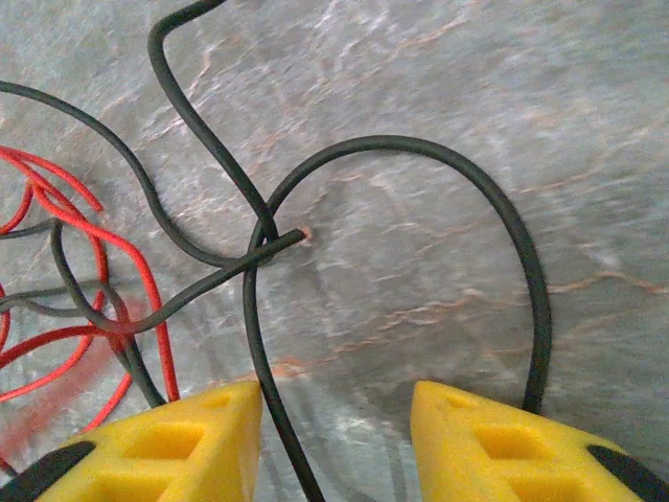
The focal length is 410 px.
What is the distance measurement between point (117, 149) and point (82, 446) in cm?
11.0

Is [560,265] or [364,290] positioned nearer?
[560,265]

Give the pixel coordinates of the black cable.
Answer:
(397, 144)

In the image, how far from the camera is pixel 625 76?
7.2 centimetres

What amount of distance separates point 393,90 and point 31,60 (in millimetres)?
174

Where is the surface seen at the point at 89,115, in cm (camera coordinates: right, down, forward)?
(-9.2, -4.9, 15.0)

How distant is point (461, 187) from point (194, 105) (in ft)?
0.287

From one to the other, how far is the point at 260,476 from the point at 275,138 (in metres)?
0.098

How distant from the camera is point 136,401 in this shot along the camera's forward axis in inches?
5.86

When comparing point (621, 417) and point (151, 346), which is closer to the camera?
point (621, 417)

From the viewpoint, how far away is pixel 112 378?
0.156 meters

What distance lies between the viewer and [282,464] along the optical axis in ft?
0.378

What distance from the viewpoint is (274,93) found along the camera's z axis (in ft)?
0.364

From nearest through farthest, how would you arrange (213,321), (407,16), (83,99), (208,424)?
(208,424) → (407,16) → (213,321) → (83,99)

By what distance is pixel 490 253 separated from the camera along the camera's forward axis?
8.5cm

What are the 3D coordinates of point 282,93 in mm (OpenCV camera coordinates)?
(-15, -41, 110)

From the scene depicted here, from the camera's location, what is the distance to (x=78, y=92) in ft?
0.524

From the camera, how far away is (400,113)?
0.093 m
